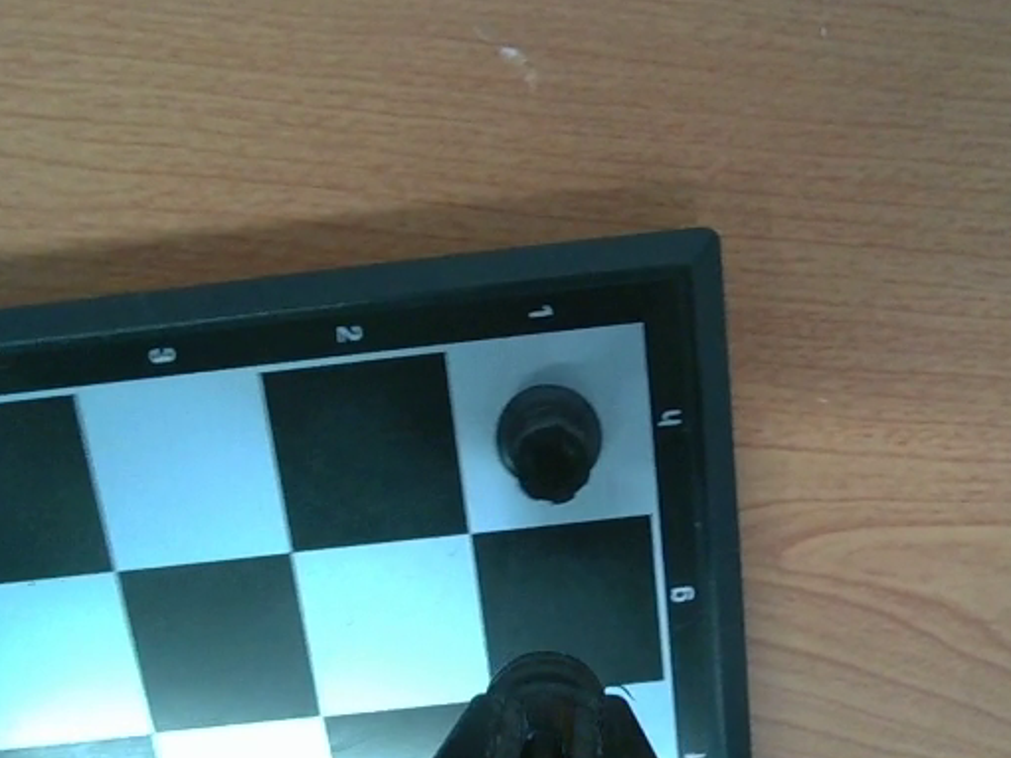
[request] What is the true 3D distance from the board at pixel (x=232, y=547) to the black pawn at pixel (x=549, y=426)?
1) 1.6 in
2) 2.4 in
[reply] 2
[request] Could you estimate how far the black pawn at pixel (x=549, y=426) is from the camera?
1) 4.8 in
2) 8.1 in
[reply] 1
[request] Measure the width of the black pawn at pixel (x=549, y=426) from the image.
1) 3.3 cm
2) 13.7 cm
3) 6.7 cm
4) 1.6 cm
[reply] 4
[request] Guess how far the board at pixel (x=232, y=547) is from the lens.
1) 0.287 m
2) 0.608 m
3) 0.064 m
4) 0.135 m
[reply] 4
